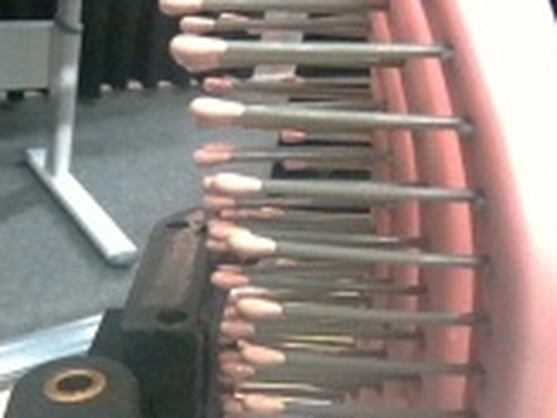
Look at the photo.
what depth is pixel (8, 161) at 183.2 cm
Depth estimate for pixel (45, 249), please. 156.0 cm
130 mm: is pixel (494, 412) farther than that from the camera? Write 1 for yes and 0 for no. 0
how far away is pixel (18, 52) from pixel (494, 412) 167.7 cm
